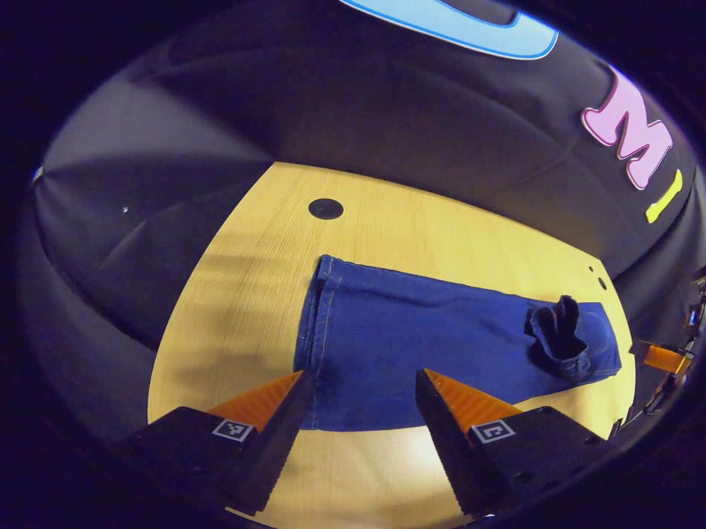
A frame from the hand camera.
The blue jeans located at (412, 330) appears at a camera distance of 26.2 centimetres.
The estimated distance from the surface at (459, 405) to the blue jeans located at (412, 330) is 17.4 centimetres.
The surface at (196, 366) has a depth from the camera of 18.8 centimetres.
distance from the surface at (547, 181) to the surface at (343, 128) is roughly 37.3 centimetres
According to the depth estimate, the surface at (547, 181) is 29.5 centimetres from the camera.
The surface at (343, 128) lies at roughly 29.7 centimetres from the camera.
